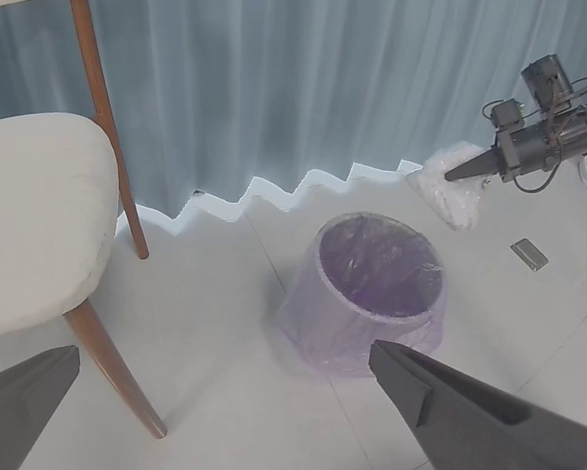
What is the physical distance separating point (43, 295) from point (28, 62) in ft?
1.890

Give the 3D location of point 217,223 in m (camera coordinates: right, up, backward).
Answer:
(-0.227, 0.032, -0.927)

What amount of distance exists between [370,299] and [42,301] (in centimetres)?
59.4

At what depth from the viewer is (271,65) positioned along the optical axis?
0.710m

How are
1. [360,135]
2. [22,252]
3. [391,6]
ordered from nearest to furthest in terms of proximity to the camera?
[22,252], [391,6], [360,135]

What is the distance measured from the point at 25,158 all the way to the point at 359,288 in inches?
24.96

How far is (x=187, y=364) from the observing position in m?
0.623

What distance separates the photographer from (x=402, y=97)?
95.6 cm

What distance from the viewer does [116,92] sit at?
0.578m

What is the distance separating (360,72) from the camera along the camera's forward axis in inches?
33.06

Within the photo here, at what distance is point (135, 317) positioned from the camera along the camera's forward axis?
0.679 metres

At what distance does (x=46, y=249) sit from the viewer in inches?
7.59

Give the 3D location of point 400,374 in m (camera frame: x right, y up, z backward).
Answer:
(0.031, -0.040, -0.088)

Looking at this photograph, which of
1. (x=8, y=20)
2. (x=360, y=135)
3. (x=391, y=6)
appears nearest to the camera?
(x=8, y=20)

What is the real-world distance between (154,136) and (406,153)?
88.1cm

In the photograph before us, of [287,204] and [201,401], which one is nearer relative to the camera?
[201,401]

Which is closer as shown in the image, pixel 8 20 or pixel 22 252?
pixel 22 252

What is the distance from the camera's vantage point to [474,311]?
0.780 m

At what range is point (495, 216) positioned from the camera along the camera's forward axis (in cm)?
105.8

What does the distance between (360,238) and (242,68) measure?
1.451ft

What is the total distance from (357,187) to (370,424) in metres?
0.764

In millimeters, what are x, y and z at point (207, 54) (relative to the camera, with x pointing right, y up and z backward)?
(-176, 395, -599)

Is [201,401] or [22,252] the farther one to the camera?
[201,401]
